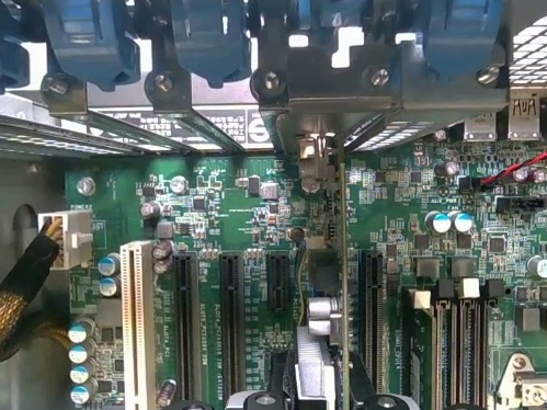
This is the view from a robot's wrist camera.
Q: Which object has the greater depth, point column 107, row 20 or point column 11, row 315? Use a full sentence.
A: Between point column 107, row 20 and point column 11, row 315, the object deeper in the scene is point column 11, row 315.
Q: Estimate the camera's range to point column 355, row 196. Roughly is fine. Use a full sentence.
A: As far as I can tell, point column 355, row 196 is 19 cm from the camera.
Q: From the camera's point of view, is point column 81, row 340 more than 10 cm away? Return a boolean.
A: true
Q: Tell me how far into the scene point column 6, row 306 sits, measured from the camera. Roughly is fine. Use a full sentence.
A: In camera coordinates, point column 6, row 306 has a depth of 13 cm.
Q: Can you tell if point column 459, row 289 is closer to the camera than point column 322, row 19? Return a boolean.
A: false
Q: Could you tell me how far apart point column 11, row 315 and point column 107, row 20 really are? Roughly is fine. Use a full sentence.
A: Point column 11, row 315 and point column 107, row 20 are 10 cm apart.
